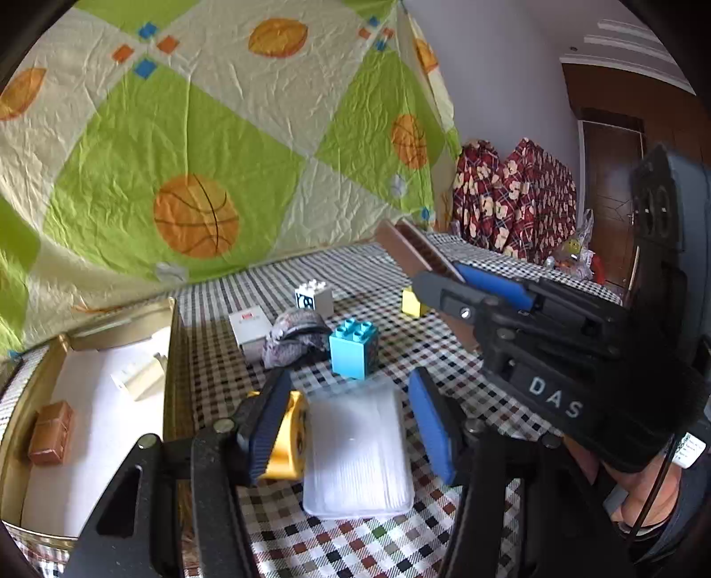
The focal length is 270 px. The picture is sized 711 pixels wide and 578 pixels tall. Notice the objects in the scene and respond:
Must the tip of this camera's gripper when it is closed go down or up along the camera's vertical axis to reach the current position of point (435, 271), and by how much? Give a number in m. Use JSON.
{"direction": "up", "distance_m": 0.052}

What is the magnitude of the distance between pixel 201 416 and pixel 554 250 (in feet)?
4.918

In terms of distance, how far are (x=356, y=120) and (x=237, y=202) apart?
32.8cm

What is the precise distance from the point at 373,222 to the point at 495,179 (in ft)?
1.751

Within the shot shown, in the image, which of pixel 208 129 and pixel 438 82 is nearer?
pixel 208 129

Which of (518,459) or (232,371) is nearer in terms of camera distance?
(518,459)

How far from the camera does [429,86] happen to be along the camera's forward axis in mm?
596

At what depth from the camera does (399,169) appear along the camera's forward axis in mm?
625

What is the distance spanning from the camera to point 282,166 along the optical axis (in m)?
0.459

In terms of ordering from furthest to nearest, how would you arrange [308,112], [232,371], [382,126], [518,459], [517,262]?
[382,126] → [517,262] → [308,112] → [232,371] → [518,459]

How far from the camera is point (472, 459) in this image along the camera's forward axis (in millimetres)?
62

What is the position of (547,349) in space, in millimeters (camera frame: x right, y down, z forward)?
(69, 16, 75)

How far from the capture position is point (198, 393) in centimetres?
20.7

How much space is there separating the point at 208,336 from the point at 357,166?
1.557 ft

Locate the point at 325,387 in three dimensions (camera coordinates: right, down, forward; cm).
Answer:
(-1.9, 6.9, 21.8)

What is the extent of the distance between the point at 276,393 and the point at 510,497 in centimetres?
14.9

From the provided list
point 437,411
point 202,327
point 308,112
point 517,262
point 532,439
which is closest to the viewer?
point 437,411

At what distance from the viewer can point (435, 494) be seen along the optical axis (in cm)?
12.3

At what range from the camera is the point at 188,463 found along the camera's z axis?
0.063 m

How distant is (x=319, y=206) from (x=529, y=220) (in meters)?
0.726

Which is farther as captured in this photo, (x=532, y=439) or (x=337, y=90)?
(x=337, y=90)

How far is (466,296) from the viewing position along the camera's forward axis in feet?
0.389

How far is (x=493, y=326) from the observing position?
94 mm

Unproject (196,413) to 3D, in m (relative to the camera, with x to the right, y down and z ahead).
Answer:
(-0.123, 0.089, 0.183)

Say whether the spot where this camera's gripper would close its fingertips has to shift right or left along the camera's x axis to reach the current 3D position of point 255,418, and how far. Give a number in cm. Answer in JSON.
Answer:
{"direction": "left", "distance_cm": 3.0}

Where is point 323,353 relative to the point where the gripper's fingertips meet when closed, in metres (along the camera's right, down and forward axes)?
(-0.023, 0.013, 0.131)

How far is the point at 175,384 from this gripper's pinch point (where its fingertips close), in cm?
12.9
